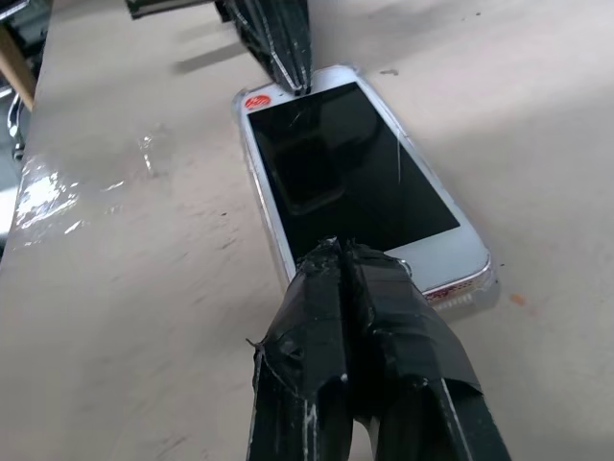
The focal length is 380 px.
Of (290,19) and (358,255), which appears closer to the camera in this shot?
(358,255)

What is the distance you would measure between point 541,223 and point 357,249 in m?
0.07

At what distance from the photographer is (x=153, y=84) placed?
0.611ft

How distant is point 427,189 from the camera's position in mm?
125

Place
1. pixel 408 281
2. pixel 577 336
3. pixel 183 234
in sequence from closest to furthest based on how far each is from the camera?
pixel 408 281 → pixel 577 336 → pixel 183 234

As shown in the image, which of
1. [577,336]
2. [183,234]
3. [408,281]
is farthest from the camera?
[183,234]

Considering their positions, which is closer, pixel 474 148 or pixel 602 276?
pixel 602 276

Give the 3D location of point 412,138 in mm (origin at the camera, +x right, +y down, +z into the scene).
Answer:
(42, -35, 144)

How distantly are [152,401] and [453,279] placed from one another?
0.300ft

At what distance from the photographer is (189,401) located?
10.3 cm

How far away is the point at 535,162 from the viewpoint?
0.421 feet

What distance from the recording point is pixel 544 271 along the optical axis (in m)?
0.11

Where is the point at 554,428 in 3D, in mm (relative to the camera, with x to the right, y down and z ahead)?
(59, 47, 88)

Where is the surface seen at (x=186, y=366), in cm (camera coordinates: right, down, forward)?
(-3.4, 3.9, 10.9)

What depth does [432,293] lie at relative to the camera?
10.5 cm

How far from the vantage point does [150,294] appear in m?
0.12

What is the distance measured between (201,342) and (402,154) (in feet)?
0.30

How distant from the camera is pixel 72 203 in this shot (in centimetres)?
15.4

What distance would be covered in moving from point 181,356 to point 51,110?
15.7cm

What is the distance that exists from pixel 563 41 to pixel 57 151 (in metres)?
0.23

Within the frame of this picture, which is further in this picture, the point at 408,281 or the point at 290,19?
the point at 290,19

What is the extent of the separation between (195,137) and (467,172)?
0.11m

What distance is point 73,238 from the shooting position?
143 millimetres
